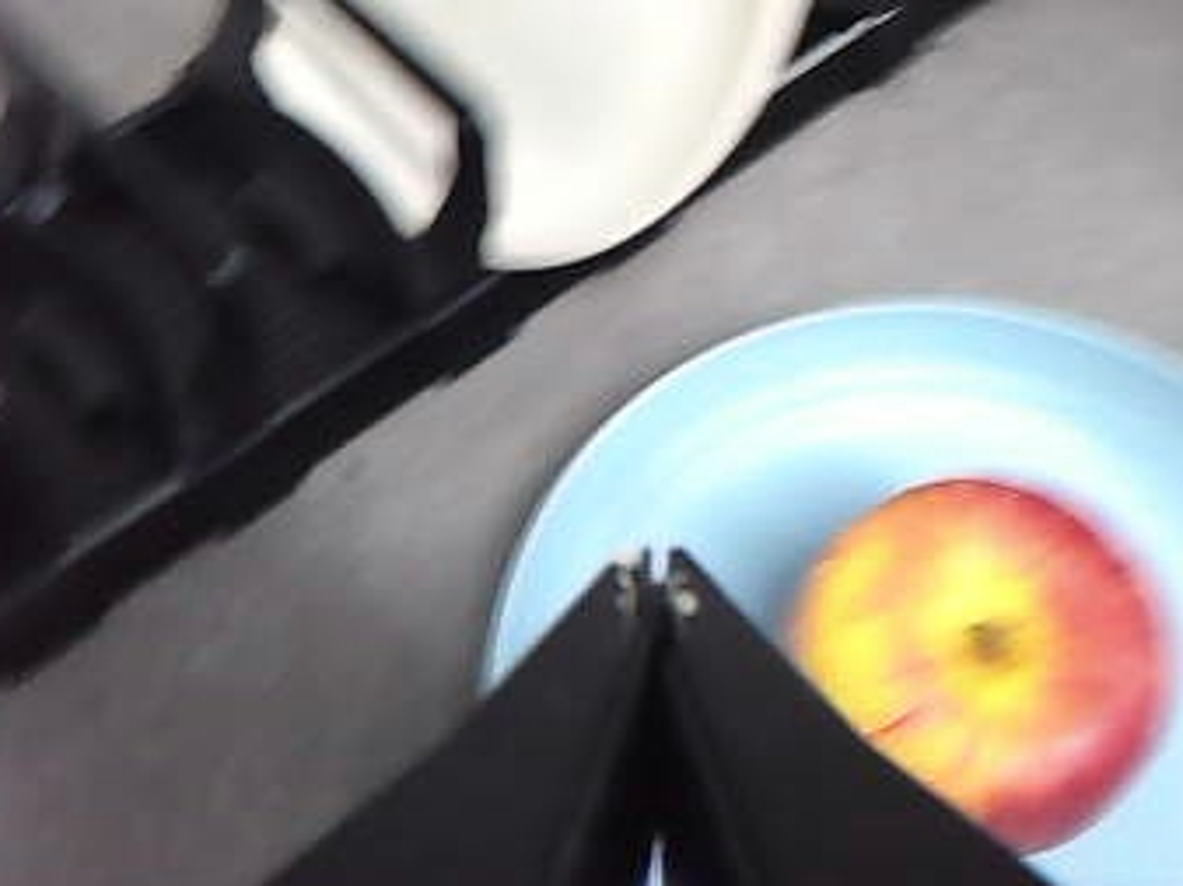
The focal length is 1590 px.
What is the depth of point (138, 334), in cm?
38.4
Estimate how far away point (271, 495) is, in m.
0.380
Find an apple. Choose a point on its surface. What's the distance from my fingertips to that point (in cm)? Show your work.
Where the fingertips would meet: at (651, 603), depth ≈ 13.3 cm
Apple: at (981, 632), depth ≈ 27.4 cm
Ahead = object depth - fingertip depth = 27.4 - 13.3 = 14.1 cm
Right of the fingertips ≈ 5.7 cm
Down from the fingertips ≈ 3.4 cm
Distance = √(ahead² + right² + down²) = √(14.1² + 5.7² + 3.4²) = 15.6 cm
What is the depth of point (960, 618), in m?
0.276
